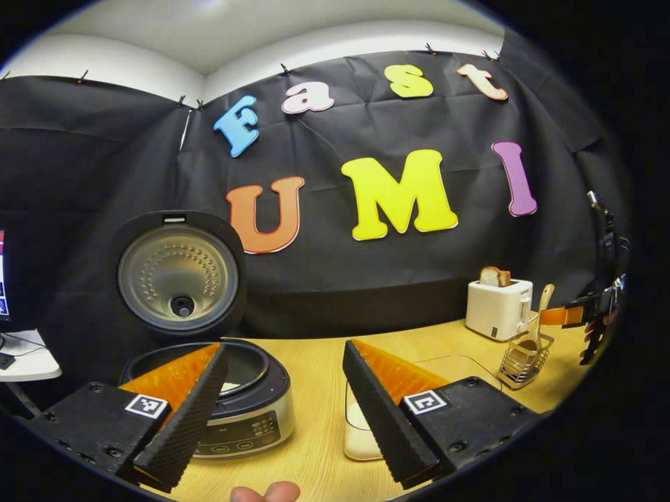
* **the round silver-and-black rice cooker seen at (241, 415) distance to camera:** 15.7cm
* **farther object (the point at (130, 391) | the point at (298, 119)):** The point at (298, 119)
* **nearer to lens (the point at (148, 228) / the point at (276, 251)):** The point at (148, 228)
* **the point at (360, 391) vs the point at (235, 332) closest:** The point at (360, 391)
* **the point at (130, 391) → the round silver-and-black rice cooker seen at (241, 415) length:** 15.2cm
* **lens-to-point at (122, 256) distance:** 21.8cm
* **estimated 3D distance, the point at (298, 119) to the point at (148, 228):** 75.3cm
